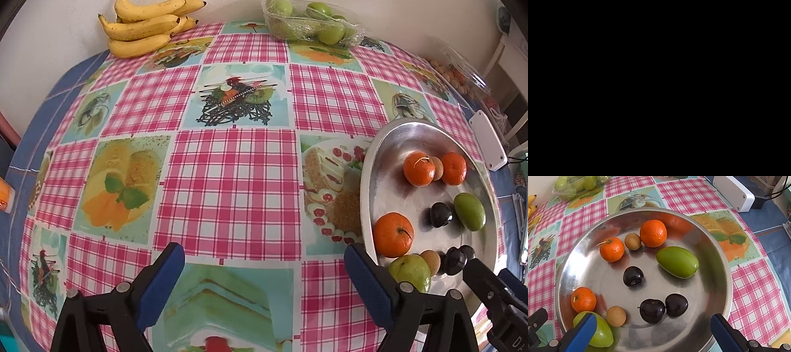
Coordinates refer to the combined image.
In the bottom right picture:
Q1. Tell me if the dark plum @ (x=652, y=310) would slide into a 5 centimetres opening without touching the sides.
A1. Yes.

